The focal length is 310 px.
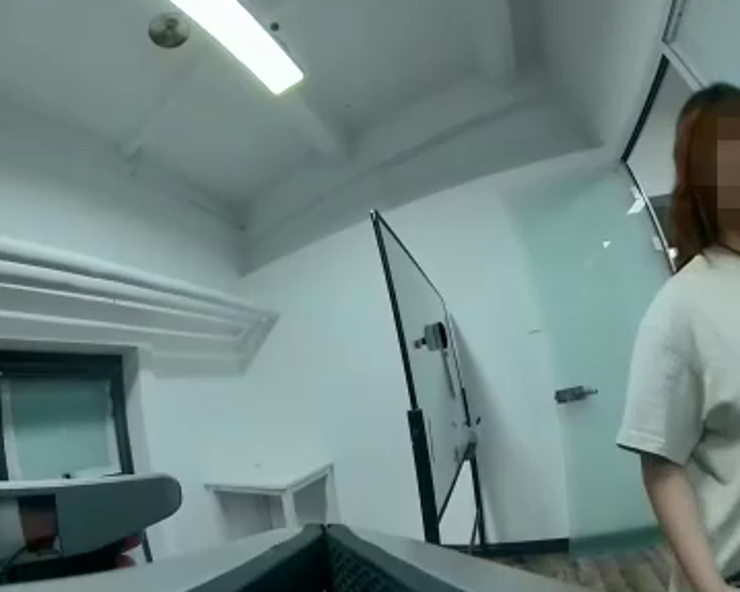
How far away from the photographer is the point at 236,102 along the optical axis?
2.116 m

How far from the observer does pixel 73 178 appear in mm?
1569

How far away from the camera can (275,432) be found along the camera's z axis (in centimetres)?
235.4

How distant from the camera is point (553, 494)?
1.511 metres

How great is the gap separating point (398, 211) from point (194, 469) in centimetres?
243.4

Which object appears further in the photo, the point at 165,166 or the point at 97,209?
the point at 165,166

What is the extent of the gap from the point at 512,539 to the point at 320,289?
2.253m

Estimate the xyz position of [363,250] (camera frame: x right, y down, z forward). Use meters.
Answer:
(-0.044, -0.346, 2.423)

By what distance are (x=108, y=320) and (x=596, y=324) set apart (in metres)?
2.999

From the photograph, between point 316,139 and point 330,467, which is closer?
point 330,467

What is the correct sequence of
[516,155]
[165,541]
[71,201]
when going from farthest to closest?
1. [516,155]
2. [71,201]
3. [165,541]

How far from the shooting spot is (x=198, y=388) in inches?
82.03

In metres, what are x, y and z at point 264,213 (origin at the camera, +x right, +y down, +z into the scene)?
(-1.009, -0.841, 3.003)

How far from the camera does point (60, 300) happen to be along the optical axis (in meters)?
1.336

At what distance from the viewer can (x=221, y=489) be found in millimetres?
1744

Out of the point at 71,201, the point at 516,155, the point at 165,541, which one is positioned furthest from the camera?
the point at 516,155

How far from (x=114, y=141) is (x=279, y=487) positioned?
2837 mm

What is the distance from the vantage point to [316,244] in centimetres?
262.3

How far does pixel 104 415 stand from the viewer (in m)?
1.553

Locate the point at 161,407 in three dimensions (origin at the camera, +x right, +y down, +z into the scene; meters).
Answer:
(-1.413, 0.706, 1.727)

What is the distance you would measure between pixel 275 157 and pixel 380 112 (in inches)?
39.02

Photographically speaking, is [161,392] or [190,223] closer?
[161,392]

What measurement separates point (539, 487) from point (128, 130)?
3741 millimetres
